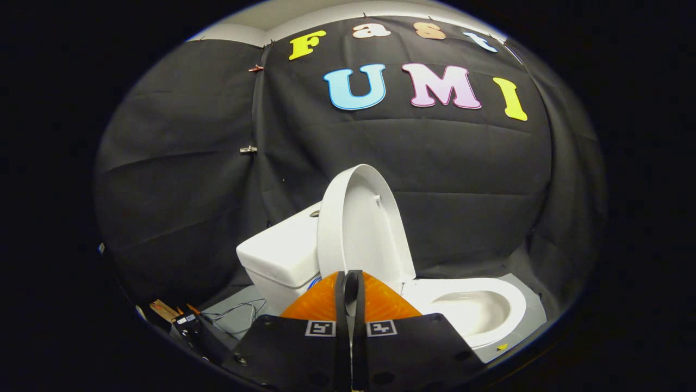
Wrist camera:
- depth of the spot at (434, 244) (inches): 31.6
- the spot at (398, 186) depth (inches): 30.1
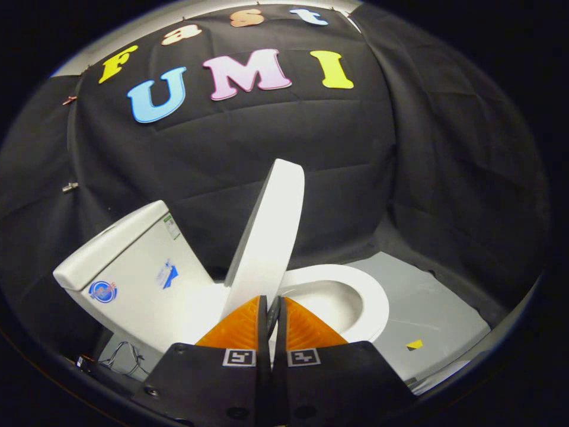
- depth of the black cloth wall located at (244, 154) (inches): 29.2
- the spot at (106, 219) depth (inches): 27.6
